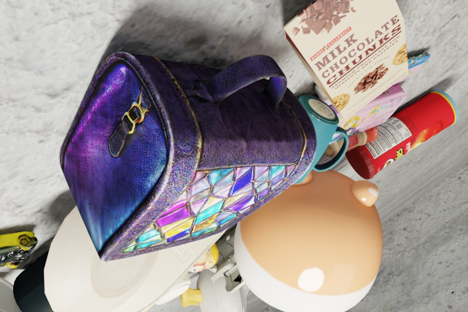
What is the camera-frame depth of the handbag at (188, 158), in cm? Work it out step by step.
Edge pixels: (60, 151), (316, 150)
True size across the line of sight: about 24.6 cm
Size in the image = sqrt((316 - 60)^2 + (151 - 150)^2) = 256 px
Focal length: about 450 px
Depth = focal length * true size / size in the image = 450 * 24.6 / 256 = 43.2 cm
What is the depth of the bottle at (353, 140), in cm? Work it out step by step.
Edge pixels: (324, 153), (378, 131)
True size across the line of sight: about 10.5 cm
Size in the image = sqrt((378 - 324)^2 + (153 - 131)^2) = 58 px
Depth = focal length * true size / size in the image = 450 * 10.5 / 58 = 81.5 cm
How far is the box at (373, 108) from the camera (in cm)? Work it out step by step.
Edge pixels: (315, 90), (430, 55)
True size across the line of sight: about 19.0 cm
Size in the image = sqrt((430 - 315)^2 + (90 - 55)^2) = 120 px
Depth = focal length * true size / size in the image = 450 * 19.0 / 120 = 71.2 cm
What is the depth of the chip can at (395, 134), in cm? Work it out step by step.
Edge pixels: (351, 167), (453, 100)
True size across the line of sight: about 24.2 cm
Size in the image = sqrt((453 - 351)^2 + (167 - 100)^2) = 122 px
Depth = focal length * true size / size in the image = 450 * 24.2 / 122 = 89.3 cm
